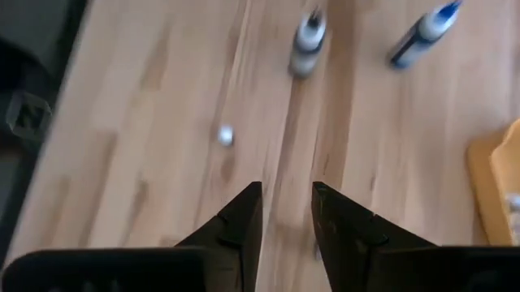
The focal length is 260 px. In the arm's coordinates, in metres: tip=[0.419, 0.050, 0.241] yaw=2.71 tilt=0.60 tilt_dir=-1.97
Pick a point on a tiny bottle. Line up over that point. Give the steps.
Tiny bottle: at (307, 44)
Spot straight below the gripper: (276, 205)
Error right in the picture ≈ 0.034 m
Error up in the picture ≈ 0.171 m
Picture right, in the arm's axes = (cos(yaw), sin(yaw)) = (cos(2.71), sin(2.71)) = (-0.908, 0.418)
Picture up, in the arm's axes = (-sin(yaw), cos(yaw)) = (-0.418, -0.908)
Move = error right × picture right + error up × picture up = 0.034 × (-0.908, 0.418) + 0.171 × (-0.418, -0.908) = (-0.102, -0.141) m
New position = tip + move = (0.419, 0.050) + (-0.102, -0.141) = (0.317, -0.091) m
Length of the move = √((-0.102)² + (-0.141)²) = 0.174 m
Lined up already (within 0.02 m)? 0.174 ≥ 0.02, so no
